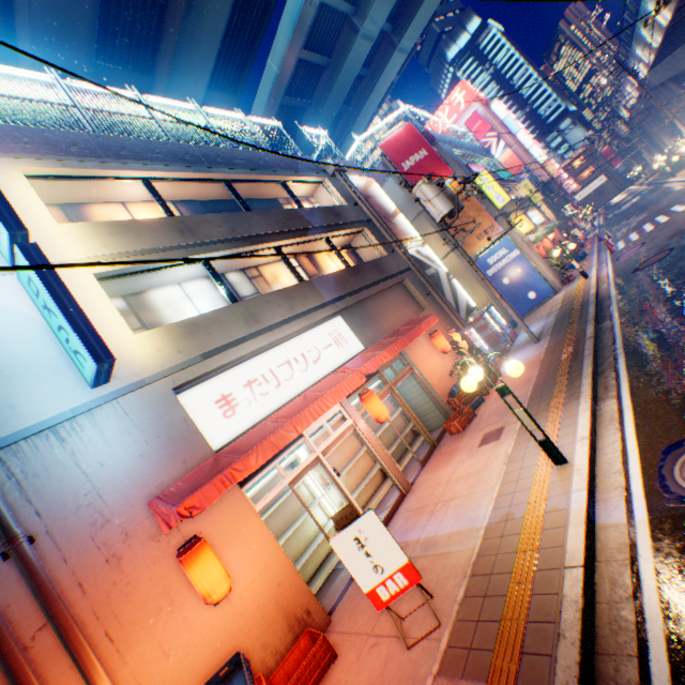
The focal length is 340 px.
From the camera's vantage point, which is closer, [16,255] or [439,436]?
[16,255]

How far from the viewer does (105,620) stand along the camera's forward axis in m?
4.76

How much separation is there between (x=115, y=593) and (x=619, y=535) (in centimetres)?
688

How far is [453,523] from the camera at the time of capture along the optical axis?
652 cm

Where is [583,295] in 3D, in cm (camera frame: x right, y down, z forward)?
(1070, -206, 1518)

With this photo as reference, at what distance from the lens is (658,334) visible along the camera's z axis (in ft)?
26.6

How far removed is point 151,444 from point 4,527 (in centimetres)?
206

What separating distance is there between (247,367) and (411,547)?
17.5 feet

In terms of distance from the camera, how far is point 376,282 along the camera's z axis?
44.9 ft

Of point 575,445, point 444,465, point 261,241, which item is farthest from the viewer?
point 261,241

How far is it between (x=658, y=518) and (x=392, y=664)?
12.7 feet

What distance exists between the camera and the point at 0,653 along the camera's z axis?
3.92 meters

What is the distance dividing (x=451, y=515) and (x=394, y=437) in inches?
222

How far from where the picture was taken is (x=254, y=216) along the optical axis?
11.3 metres

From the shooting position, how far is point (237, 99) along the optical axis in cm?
2653

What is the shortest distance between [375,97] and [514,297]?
25.2m

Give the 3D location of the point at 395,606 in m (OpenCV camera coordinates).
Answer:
(0.86, 4.29, 5.57)

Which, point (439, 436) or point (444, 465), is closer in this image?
point (444, 465)

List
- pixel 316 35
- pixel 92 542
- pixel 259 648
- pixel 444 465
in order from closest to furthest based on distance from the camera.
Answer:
pixel 92 542 < pixel 259 648 < pixel 444 465 < pixel 316 35

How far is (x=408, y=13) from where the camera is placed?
90.6 feet

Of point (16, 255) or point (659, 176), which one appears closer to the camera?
point (16, 255)

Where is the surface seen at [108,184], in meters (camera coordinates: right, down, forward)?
(-6.26, -4.23, 9.17)

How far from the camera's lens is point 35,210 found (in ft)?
23.6
